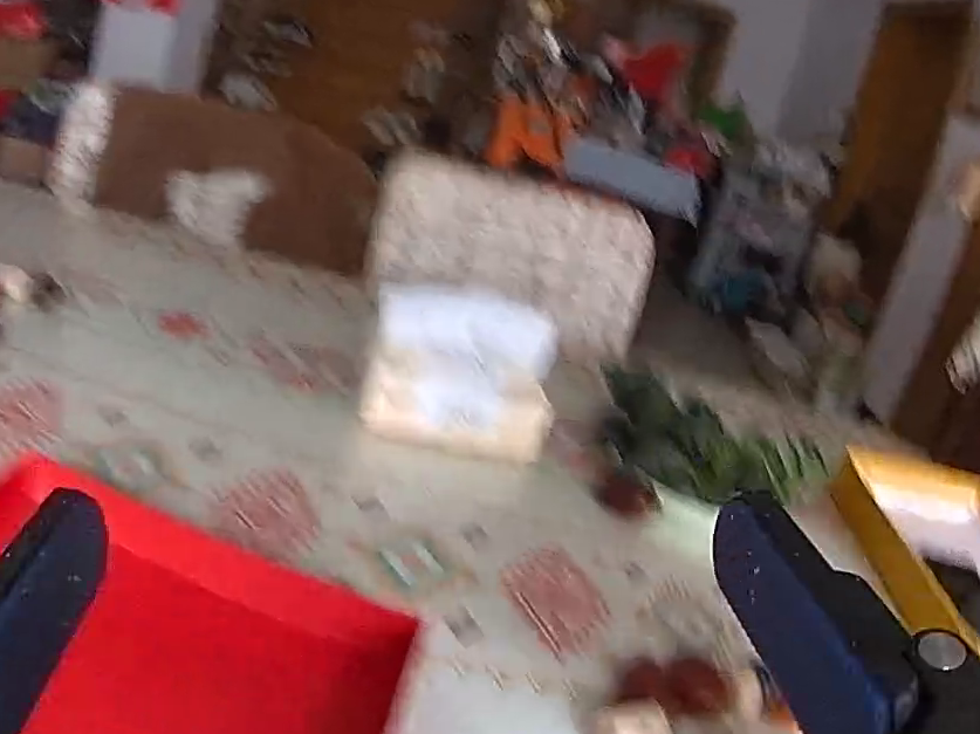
Would a robot that picked up the tissue box at x=424, y=400 and carried it to the red tray at x=210, y=722 need to move it farther from the camera or closer to the camera?
(A) closer (B) farther
=> A
Which way does the red tray at x=210, y=722 need to move, left or right, to be horizontally centred in the photo?
(A) right (B) left
=> A
With fingers that open to 50 mm, is the tissue box at x=424, y=400 too wide for the gripper to close around it?
(A) No (B) Yes
=> B
The red tray at x=210, y=722 is the destination. Which way should the tissue box at x=424, y=400 be pushed: left or right?
(A) left (B) right
=> A
If the robot picked up the tissue box at x=424, y=400, which way would it have to carry it in the image to reach the red tray at x=210, y=722, down or up?
(A) down (B) up
=> A
